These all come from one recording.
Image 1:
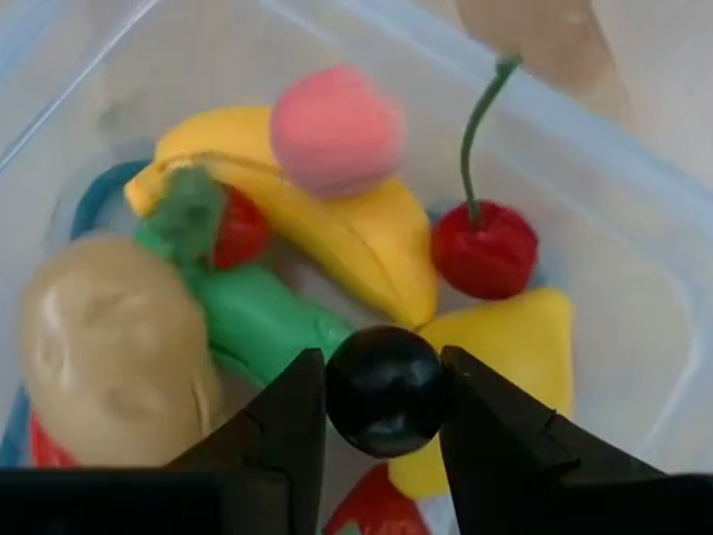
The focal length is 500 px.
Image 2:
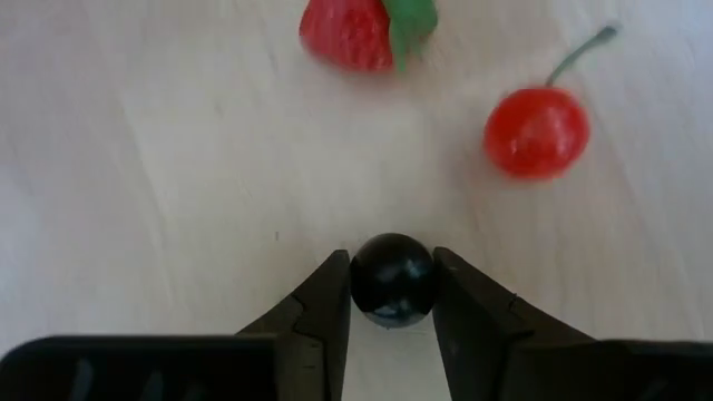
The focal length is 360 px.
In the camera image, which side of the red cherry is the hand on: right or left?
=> left
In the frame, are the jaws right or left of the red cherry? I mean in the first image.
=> left
